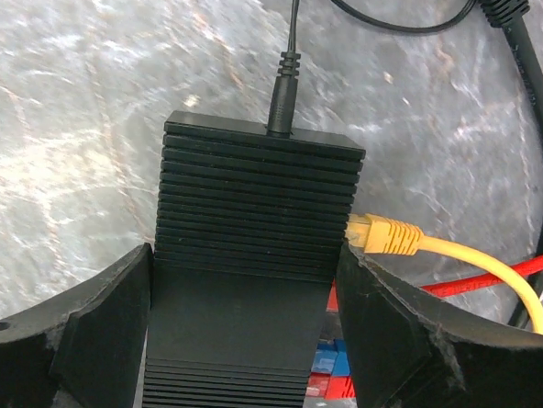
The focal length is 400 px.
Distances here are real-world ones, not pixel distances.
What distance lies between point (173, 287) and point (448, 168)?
12.0 cm

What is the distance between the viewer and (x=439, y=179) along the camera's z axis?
169 mm

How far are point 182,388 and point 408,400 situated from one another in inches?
3.88

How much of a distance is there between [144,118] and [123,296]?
2.82 inches

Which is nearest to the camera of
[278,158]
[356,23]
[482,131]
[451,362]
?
[451,362]

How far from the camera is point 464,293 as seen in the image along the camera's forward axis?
19.0 cm

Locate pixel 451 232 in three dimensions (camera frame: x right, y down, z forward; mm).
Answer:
(79, 12, 178)

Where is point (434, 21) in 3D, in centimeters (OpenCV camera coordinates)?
(6.0, -6.7, 14.9)

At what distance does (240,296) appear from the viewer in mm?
140

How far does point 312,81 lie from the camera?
14.9cm

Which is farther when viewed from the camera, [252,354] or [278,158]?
[252,354]

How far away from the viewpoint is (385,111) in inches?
6.18

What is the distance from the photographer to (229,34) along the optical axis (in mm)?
140

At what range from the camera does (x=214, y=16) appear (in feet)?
0.451

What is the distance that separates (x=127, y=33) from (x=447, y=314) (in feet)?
0.426

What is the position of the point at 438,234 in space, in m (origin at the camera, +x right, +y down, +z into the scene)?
(0.073, 0.013, 0.178)

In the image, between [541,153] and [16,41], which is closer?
[16,41]

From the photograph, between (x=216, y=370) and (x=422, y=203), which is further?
(x=422, y=203)

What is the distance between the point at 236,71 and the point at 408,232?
8.8 centimetres

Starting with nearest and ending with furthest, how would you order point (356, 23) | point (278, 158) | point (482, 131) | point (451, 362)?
point (451, 362), point (278, 158), point (356, 23), point (482, 131)

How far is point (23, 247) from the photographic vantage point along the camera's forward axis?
15.4 centimetres

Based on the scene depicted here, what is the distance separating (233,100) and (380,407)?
10.9cm

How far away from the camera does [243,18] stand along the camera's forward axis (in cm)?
13.9
